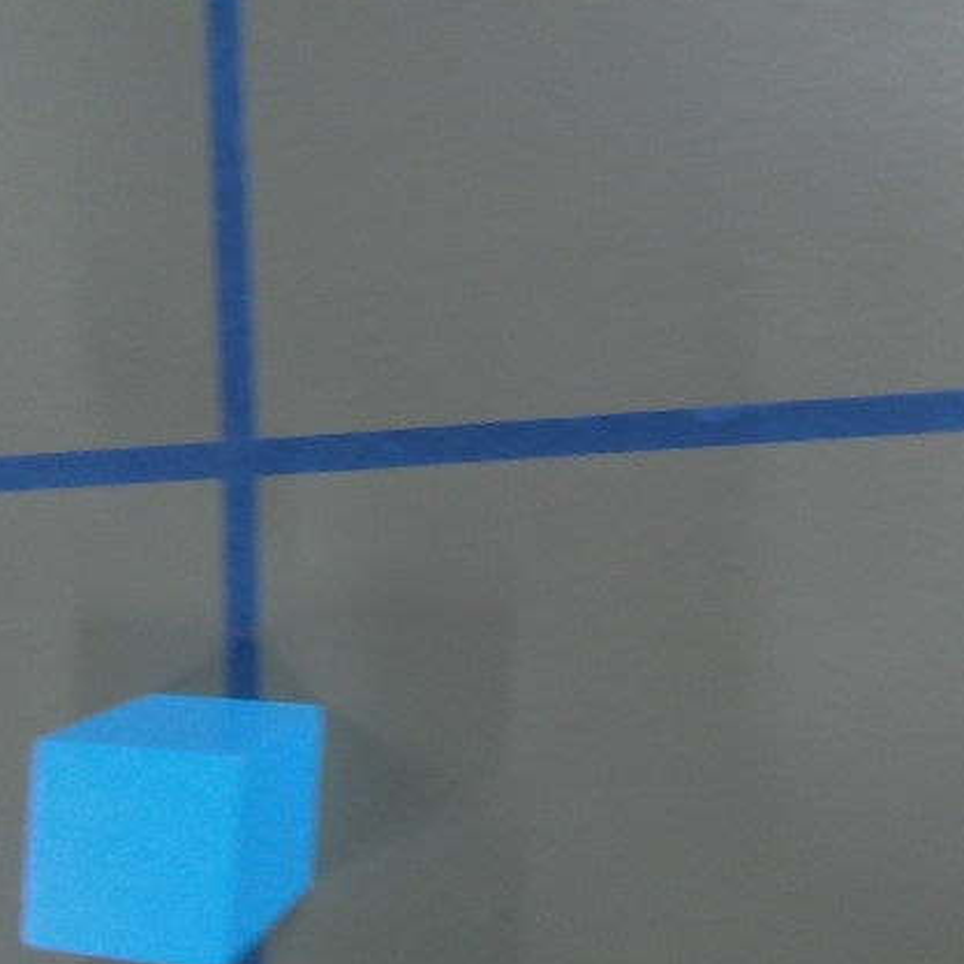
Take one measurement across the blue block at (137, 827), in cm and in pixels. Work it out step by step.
True span ~ 6.9 cm
Edges: (30, 820), (314, 841)
Span in pixels = sqrt((314 - 30)**2 + (841 - 820)**2) = 285 px
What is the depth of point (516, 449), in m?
0.275
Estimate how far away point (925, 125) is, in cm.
25.7
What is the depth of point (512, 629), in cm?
27.5
